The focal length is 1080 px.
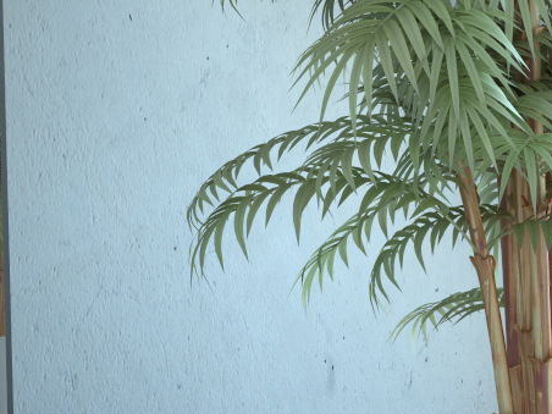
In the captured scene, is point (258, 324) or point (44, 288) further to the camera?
point (258, 324)

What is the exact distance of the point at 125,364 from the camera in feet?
7.80

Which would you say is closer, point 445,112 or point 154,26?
point 445,112

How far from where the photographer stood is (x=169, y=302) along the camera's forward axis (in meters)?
2.43

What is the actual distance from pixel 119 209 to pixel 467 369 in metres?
1.15

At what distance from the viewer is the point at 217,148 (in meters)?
2.50

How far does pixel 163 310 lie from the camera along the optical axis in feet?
7.96

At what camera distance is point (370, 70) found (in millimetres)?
1143

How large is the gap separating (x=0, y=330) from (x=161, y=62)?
2.18 ft

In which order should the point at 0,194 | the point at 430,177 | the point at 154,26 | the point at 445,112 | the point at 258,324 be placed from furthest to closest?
the point at 258,324 > the point at 154,26 > the point at 0,194 > the point at 430,177 > the point at 445,112

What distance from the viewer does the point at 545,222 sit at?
143 centimetres

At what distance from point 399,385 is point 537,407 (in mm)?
1311

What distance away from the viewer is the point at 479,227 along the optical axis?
155cm

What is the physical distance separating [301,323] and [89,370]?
0.56 meters

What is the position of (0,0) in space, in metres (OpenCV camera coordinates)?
(-0.56, -0.42, 2.20)

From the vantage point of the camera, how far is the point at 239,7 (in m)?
2.52

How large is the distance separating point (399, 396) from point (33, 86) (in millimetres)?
1255

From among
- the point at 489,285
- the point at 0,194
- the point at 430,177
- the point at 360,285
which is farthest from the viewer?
the point at 360,285

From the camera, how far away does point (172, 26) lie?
242cm

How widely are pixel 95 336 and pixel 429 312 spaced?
0.87 meters

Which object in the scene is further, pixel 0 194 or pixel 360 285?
pixel 360 285

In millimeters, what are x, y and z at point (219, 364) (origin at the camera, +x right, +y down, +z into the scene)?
(-128, 356, 2515)

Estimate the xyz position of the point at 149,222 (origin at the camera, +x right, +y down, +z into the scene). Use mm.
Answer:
(-277, 33, 2400)
